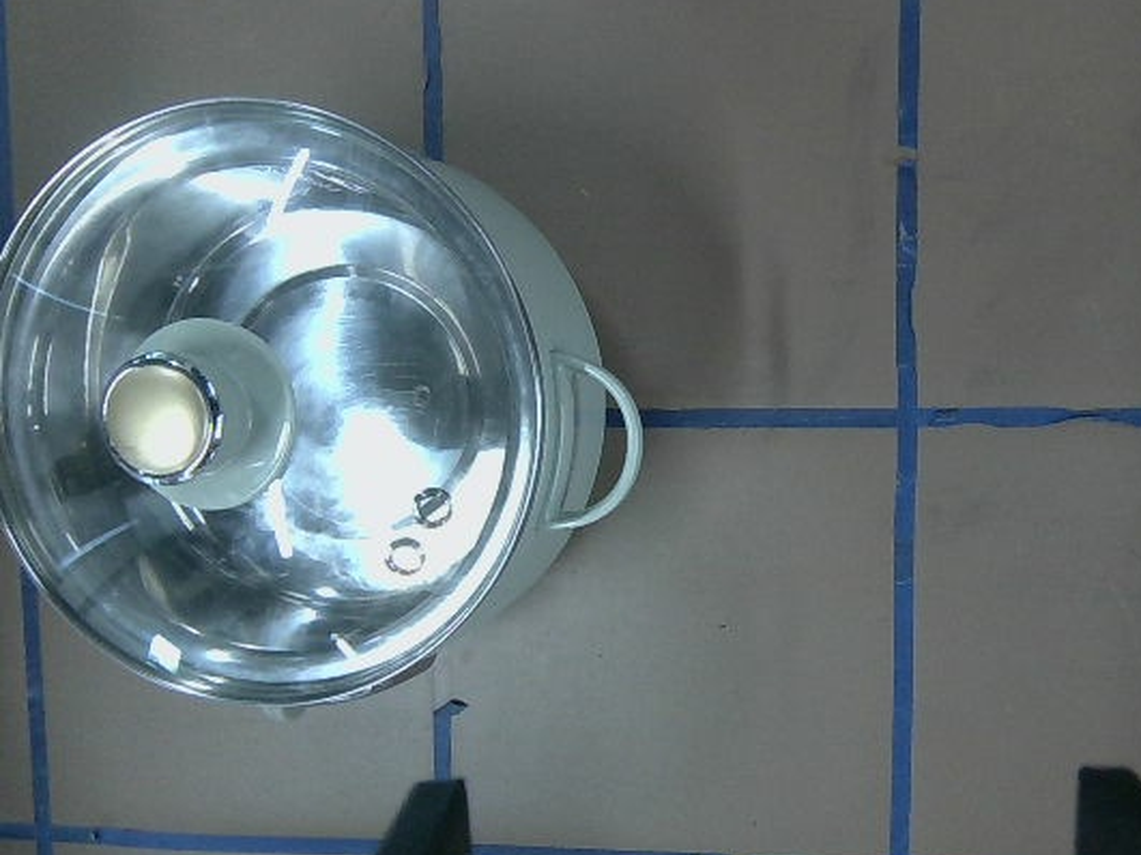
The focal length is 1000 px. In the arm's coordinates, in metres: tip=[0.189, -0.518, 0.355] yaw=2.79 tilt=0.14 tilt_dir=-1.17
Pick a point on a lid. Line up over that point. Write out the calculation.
Lid: pixel (269, 361)
Where the gripper would land: (785, 539)
Offset right in the image ~ -0.188 m
Offset up in the image ~ 0.089 m
Image right, in the arm's axes = (cos(yaw), sin(yaw)) = (cos(2.79), sin(2.79)) = (-0.939, 0.344)
Image up, in the arm's axes = (-sin(yaw), cos(yaw)) = (-0.344, -0.939)
Move = offset right * image right + offset up * image up = -0.188 * (-0.939, 0.344) + 0.089 * (-0.344, -0.939) = (0.146, -0.148) m
Target = tip + move = (0.189, -0.518) + (0.146, -0.148) = (0.335, -0.666) m
Length of the move = sqrt(0.146**2 + (-0.148)**2) = 0.208 m
Lined up before moving (within 0.02 m)? 0.208 >= 0.02, so no
